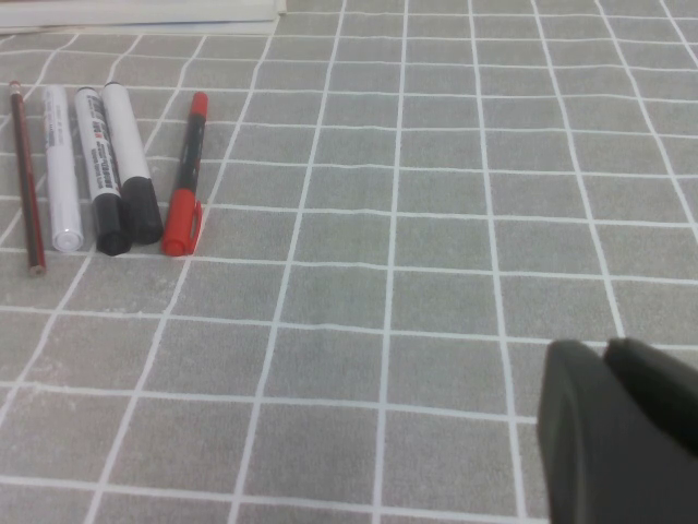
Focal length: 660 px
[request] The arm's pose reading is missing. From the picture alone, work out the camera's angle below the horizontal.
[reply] Approximately 44°.
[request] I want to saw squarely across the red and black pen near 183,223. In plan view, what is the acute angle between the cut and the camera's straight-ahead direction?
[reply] Approximately 87°.
